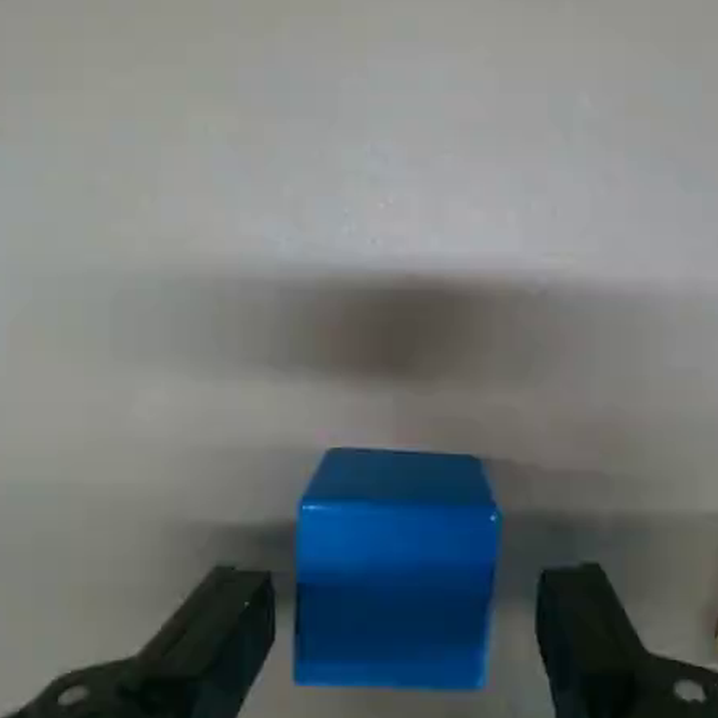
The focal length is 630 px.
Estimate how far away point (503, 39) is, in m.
0.17
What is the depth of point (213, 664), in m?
0.10
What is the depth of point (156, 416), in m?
0.19
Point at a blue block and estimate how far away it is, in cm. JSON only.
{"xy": [400, 528], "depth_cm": 14.9}
